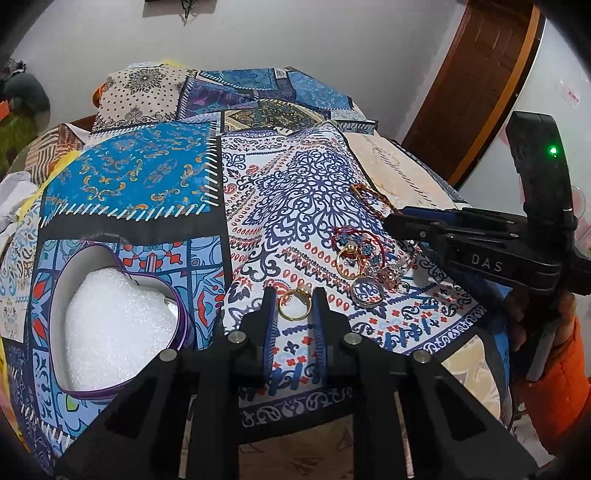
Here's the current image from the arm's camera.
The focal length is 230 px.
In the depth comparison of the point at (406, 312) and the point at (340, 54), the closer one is the point at (406, 312).
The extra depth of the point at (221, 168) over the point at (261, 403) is 0.160 m.
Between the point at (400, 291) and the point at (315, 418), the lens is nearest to the point at (315, 418).
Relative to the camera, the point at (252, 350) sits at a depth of 0.075 m.
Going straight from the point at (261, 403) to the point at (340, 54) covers 1.765 m.
